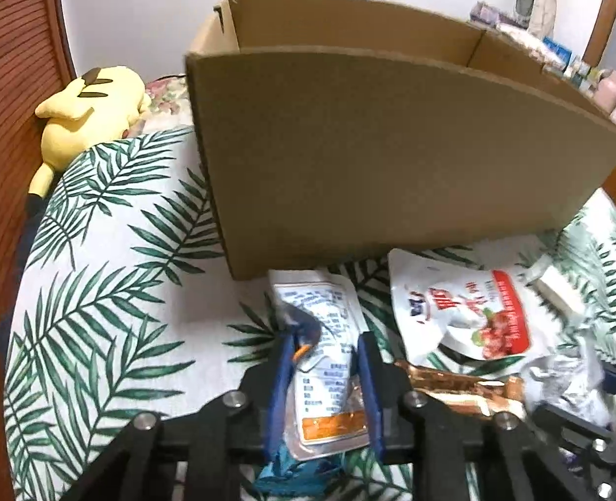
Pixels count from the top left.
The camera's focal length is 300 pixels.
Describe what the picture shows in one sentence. A dark gripper reaches toward a clear and white packet among other wrappers on a leaf-print cloth, with an open cardboard box behind them and a yellow plush toy in the background.
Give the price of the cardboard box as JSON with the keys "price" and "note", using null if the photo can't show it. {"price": null, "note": "The photo can't show what the cardboard box cost."}
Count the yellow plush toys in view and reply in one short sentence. There is one yellow plush toy.
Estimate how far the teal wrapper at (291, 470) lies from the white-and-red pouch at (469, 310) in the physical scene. about 122 mm
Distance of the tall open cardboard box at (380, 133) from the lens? about 103 mm
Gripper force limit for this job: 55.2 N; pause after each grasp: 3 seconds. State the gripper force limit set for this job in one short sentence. The gripper force limit is 55.2 N.
